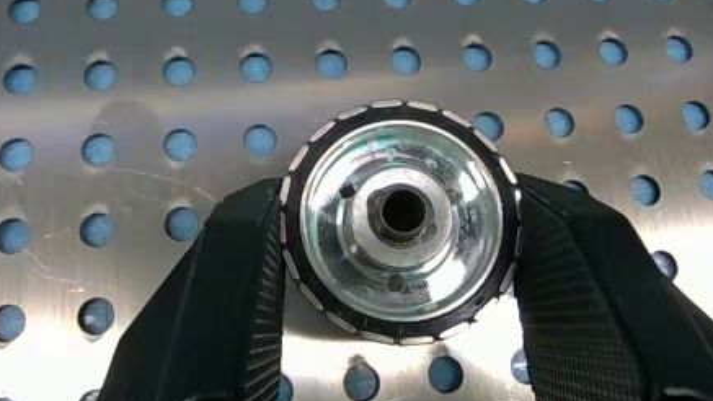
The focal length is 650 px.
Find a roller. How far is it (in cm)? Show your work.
Location: (402, 217)
Opposite edges: (400, 101), (400, 343)
Apparent size = 343 - 101 = 242 px
True size ≈ 3.5 cm
Distance from the camera = focal length · true size / apparent size = 650 · 3.5 / 242 = 9.4 cm
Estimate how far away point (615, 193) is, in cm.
14.5
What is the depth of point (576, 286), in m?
0.072
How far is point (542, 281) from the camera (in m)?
0.083
